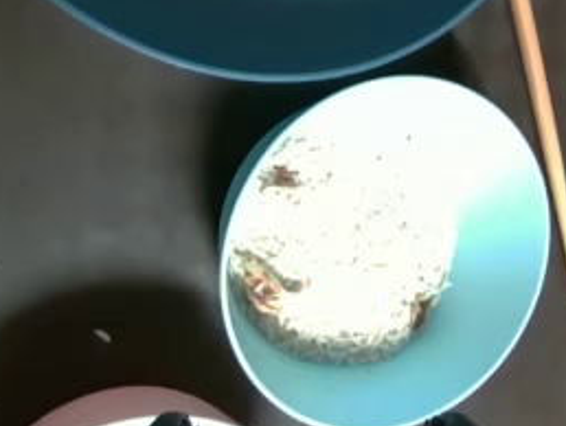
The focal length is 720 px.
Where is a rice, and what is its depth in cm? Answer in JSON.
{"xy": [347, 231], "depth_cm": 26.2}
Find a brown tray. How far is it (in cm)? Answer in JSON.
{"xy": [73, 143], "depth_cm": 23.2}
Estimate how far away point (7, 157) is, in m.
0.226
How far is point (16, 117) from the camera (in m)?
0.224
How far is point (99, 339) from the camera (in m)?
0.248
